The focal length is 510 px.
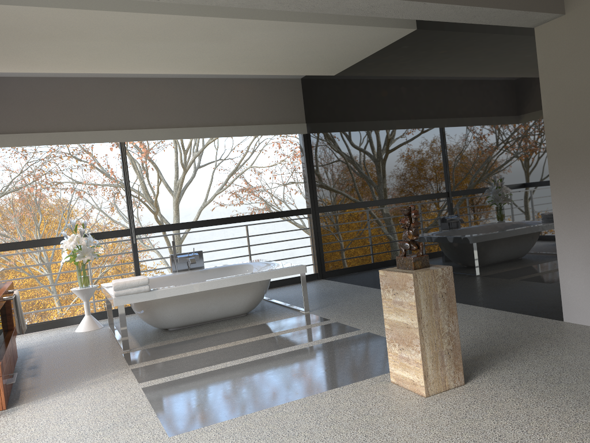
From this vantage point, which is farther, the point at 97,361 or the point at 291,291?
the point at 291,291

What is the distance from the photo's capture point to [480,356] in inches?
135

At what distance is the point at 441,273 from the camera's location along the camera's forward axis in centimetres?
292

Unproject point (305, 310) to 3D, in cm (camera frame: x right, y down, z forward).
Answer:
(11, 99, 541)

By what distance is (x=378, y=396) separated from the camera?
2.94 meters

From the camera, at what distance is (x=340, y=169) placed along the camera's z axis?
22.4ft

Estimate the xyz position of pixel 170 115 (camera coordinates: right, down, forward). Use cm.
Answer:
(-164, -133, 674)

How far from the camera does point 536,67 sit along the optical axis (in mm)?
4003

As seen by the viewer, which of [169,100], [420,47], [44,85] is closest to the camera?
[420,47]

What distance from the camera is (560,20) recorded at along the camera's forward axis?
378 cm

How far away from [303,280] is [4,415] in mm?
2947

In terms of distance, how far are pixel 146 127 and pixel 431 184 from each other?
367cm

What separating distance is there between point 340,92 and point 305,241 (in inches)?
145

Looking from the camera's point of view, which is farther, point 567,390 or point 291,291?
point 291,291

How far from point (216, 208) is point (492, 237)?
16.9ft

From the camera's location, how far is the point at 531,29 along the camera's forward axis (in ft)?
13.1

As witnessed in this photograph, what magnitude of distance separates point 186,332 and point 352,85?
355 cm

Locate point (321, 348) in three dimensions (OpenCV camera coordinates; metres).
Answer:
(0.21, 1.04, 4.03)

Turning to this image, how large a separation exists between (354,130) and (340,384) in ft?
12.8

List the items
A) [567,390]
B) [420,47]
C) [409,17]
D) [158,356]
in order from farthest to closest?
1. [420,47]
2. [158,356]
3. [409,17]
4. [567,390]

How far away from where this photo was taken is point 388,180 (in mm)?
5903

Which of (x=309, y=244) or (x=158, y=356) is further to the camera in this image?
(x=309, y=244)

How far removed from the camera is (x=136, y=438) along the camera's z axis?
2.74 metres
